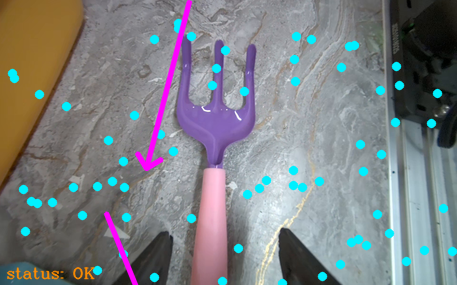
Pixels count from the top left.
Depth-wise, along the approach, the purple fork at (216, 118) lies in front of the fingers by 7 cm.
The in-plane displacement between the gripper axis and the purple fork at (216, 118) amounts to 1 cm left and 5 cm up.
